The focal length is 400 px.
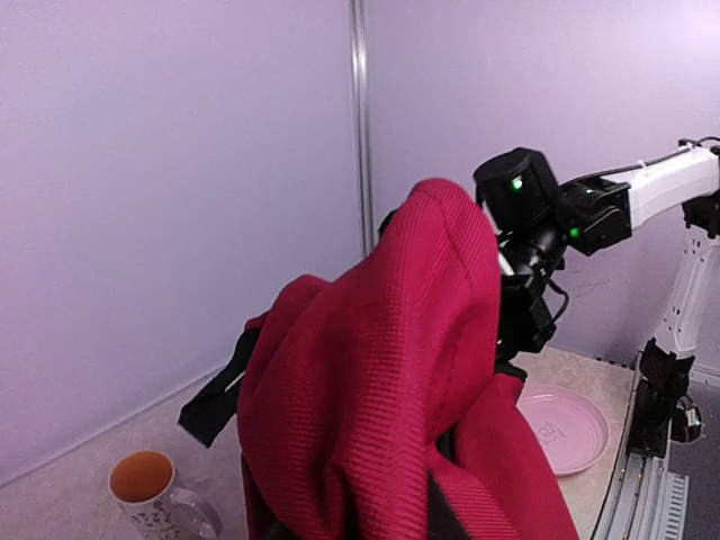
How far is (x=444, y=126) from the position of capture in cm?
85.0

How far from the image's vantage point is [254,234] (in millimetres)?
804

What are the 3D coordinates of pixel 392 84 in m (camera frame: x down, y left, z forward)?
(-0.452, -0.075, 0.896)

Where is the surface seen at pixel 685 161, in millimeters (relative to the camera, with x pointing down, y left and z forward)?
(-129, -382, 346)

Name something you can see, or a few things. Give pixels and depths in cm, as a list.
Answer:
- table (56, 495): 42.0 cm

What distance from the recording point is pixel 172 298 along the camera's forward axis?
678 millimetres

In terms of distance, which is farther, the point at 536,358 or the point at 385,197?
the point at 385,197

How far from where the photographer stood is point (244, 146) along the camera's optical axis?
28.98 inches

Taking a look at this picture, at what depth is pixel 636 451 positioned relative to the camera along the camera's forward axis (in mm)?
468

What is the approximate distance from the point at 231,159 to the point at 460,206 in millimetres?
702

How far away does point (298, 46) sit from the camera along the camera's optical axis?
775 millimetres

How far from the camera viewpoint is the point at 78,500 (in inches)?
16.70

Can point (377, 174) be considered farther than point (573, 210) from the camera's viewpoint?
Yes

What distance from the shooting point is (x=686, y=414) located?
508 millimetres

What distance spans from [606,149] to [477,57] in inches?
12.99

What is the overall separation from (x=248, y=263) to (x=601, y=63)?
2.675 ft

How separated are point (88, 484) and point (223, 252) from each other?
49.8 centimetres

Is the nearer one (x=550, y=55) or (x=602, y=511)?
(x=602, y=511)
